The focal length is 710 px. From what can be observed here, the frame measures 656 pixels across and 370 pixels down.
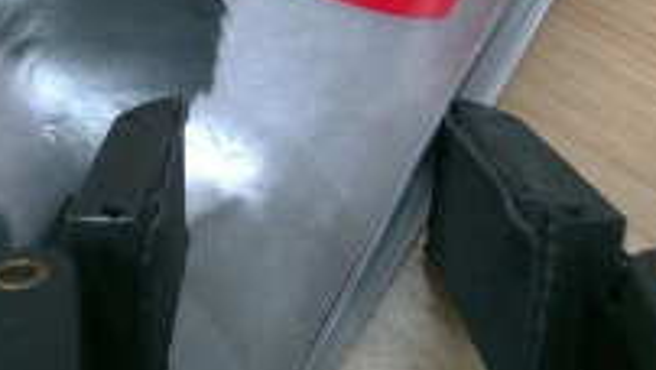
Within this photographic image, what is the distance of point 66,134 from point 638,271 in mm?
77

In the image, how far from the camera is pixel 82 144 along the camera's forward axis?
0.10 meters

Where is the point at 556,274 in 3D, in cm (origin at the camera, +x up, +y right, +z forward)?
(-0.8, 2.1, 7.1)

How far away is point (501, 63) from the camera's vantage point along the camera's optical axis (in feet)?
0.39

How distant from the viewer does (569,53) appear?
12.7 cm

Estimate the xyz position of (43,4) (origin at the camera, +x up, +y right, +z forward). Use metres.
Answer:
(0.031, -0.049, 0.115)

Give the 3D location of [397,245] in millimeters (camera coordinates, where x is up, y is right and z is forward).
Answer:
(-8, 9, 97)

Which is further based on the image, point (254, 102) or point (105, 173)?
point (254, 102)

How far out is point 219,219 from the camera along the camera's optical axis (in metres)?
0.10

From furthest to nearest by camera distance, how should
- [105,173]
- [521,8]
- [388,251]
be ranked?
[521,8] → [388,251] → [105,173]

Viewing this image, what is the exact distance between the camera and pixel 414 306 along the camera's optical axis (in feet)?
0.37

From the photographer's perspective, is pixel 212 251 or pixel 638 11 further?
pixel 638 11

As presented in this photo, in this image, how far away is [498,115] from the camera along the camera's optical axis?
0.305ft

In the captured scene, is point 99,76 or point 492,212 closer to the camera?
point 492,212

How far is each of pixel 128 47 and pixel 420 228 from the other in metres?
0.06

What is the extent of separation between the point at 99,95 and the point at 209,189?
0.03 metres

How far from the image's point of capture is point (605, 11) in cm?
12.9

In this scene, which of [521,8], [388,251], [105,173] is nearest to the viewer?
[105,173]

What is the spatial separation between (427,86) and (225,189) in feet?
0.10

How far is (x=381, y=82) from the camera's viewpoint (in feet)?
0.34

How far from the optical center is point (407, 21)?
0.11 metres

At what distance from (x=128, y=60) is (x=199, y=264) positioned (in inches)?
1.48
